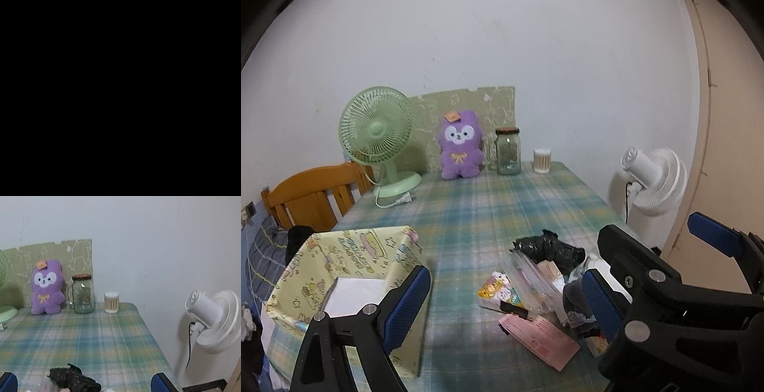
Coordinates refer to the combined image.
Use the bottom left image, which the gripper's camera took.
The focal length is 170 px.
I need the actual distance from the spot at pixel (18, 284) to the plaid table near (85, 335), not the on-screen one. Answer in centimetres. approx. 43 centimetres
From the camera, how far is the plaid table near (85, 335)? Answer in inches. approx. 18 inches
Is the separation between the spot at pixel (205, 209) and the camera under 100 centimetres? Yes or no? yes
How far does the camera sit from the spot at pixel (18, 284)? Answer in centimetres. approx. 64 centimetres
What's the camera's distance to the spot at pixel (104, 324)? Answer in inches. approx. 21 inches
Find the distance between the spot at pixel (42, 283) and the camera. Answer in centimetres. approx. 58 centimetres
